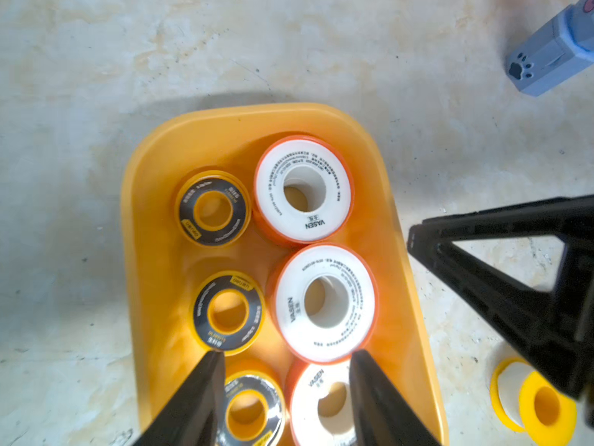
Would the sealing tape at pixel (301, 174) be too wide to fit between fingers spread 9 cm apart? no
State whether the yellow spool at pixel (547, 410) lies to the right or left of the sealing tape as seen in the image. right
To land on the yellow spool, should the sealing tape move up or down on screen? down
